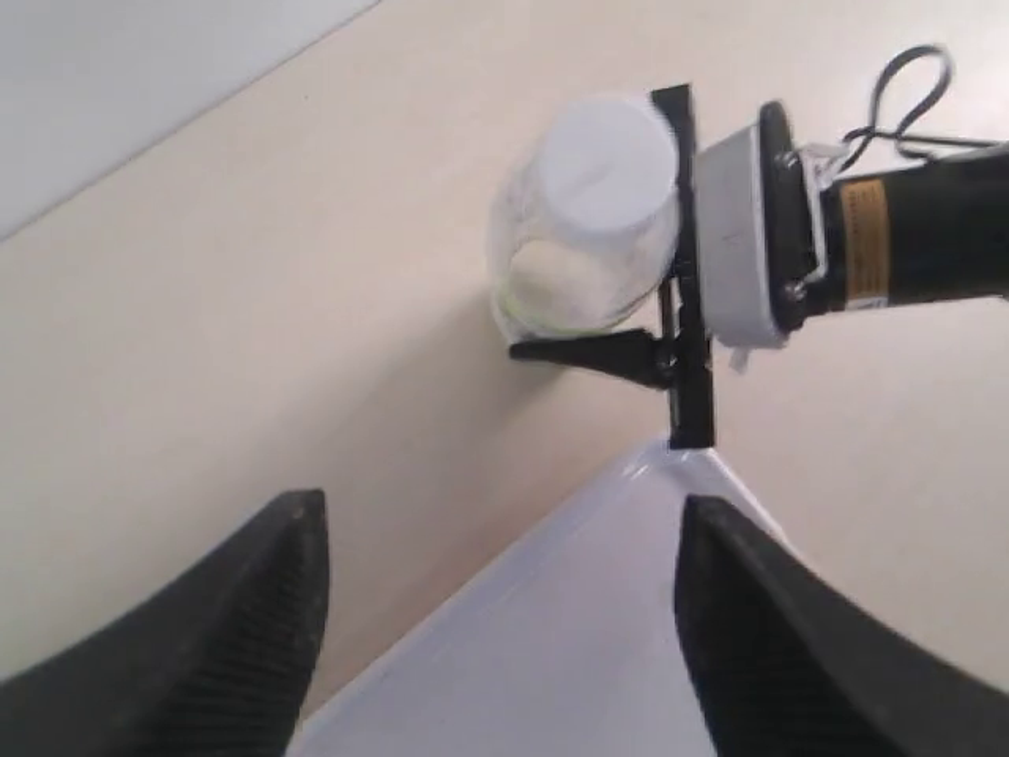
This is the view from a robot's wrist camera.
Operator: Could you estimate how far the white bottle cap at (604, 205) is from the camera (millimeters)?
Robot: 198 millimeters
Operator: how long is the label at (863, 197) actually, not in the image
In millimeters, please.
Robot: 49 millimeters
Operator: From this vantage point, how far off is the label at (863, 197) (millimeters)?
Robot: 300 millimeters
